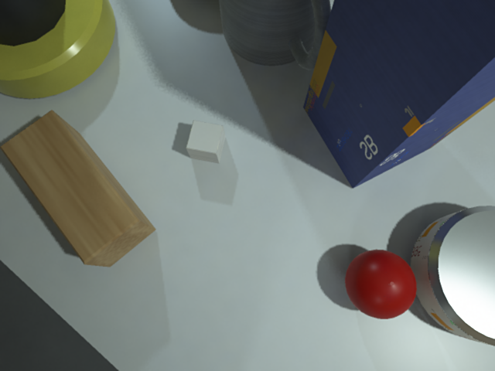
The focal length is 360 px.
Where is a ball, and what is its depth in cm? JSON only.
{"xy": [380, 284], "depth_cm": 21.1}
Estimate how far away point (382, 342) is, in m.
0.242
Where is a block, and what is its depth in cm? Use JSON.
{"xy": [77, 191], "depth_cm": 22.7}
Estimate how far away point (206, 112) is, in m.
0.287
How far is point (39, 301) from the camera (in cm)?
24.5
